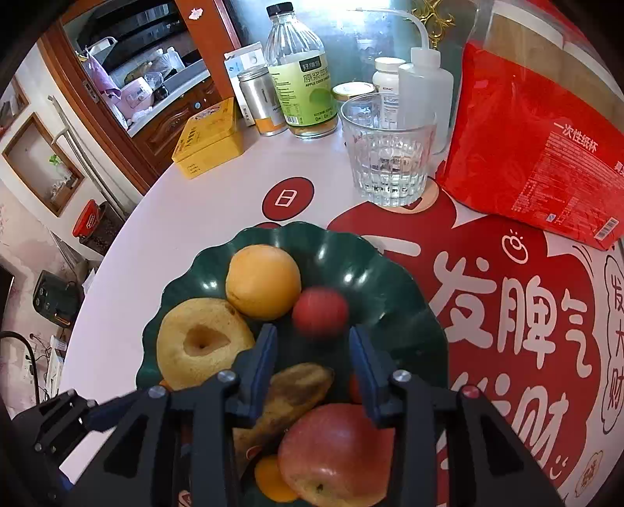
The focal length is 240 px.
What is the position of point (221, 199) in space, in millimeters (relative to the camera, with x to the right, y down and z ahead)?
(-114, -86, 273)

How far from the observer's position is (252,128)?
0.35m

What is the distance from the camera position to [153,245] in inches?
10.61

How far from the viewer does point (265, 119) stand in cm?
30.0

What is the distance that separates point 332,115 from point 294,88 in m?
0.07

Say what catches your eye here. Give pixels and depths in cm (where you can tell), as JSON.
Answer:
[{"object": "plate", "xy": [394, 284], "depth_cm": 15.2}, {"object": "ribbed clear drinking glass", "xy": [390, 156]}]

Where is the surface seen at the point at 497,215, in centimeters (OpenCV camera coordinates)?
(18.6, -5.3, 18.4)

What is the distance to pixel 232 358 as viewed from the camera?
12.2cm

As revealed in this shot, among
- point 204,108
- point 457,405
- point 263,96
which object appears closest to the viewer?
point 457,405

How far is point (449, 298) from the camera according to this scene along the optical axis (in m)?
0.16

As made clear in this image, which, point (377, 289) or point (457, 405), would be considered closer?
point (457, 405)

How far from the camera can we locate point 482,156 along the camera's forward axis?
0.14 meters

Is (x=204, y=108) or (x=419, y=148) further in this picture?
(x=204, y=108)

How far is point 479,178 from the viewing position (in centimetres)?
15.9

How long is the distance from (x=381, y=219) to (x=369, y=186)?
1.33 inches

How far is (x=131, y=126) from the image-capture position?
2.346 feet

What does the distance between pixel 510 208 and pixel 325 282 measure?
18.7cm

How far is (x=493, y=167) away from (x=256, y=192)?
0.25 meters
